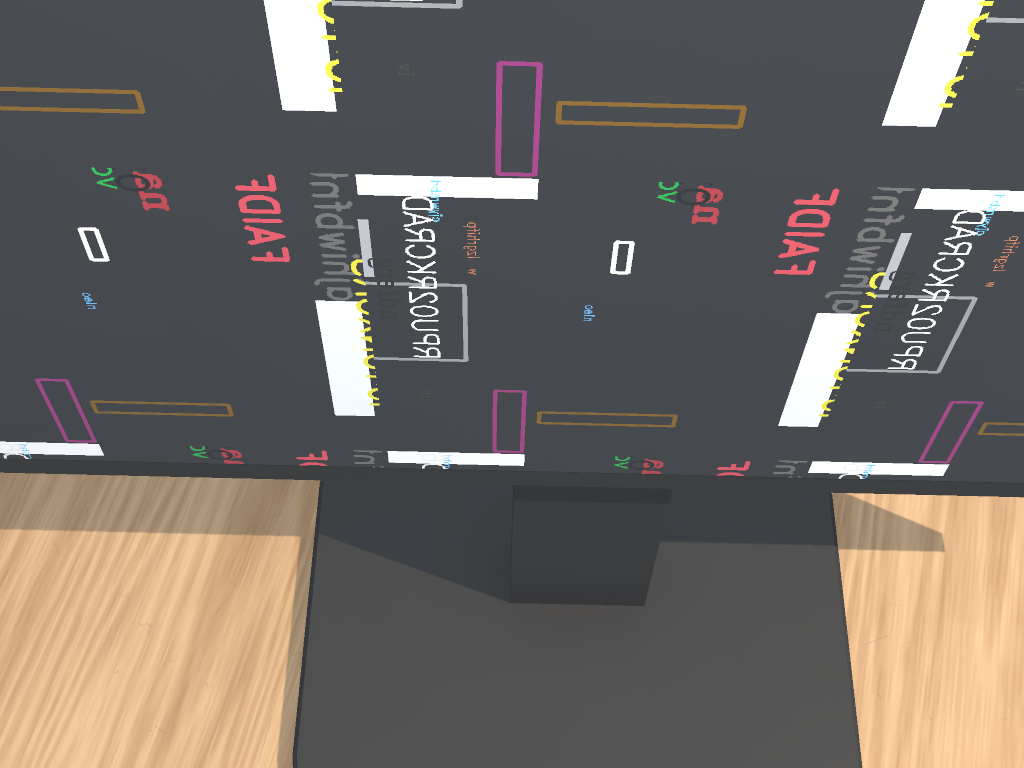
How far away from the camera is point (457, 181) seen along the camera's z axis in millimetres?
348

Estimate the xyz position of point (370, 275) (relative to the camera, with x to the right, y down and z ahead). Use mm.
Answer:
(-37, -29, 381)

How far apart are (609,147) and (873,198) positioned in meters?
0.067

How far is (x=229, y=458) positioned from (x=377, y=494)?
152mm

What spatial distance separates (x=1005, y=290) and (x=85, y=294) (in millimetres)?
246

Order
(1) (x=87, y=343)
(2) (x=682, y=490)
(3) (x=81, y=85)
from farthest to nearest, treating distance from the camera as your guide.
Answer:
(2) (x=682, y=490) → (1) (x=87, y=343) → (3) (x=81, y=85)

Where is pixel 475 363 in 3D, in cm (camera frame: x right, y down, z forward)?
(-1.1, -0.6, 41.7)

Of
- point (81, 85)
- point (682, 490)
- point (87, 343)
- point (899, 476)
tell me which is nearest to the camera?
point (81, 85)

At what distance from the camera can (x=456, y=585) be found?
23.33 inches

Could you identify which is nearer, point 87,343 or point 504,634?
point 87,343

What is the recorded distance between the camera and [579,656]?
577 mm

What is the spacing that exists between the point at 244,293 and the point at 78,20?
0.101m

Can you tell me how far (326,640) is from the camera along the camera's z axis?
0.579m

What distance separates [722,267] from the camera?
37.5 centimetres

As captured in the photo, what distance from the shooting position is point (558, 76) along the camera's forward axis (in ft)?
1.039

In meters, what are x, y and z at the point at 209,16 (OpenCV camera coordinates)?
(-0.064, -0.077, 0.303)

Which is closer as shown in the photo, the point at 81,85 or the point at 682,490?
the point at 81,85

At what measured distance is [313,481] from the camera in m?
0.628

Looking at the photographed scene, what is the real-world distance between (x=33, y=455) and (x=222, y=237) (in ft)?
0.469

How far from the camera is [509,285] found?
1.259ft

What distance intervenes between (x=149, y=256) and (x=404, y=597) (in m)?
0.250

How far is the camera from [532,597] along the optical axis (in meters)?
0.584
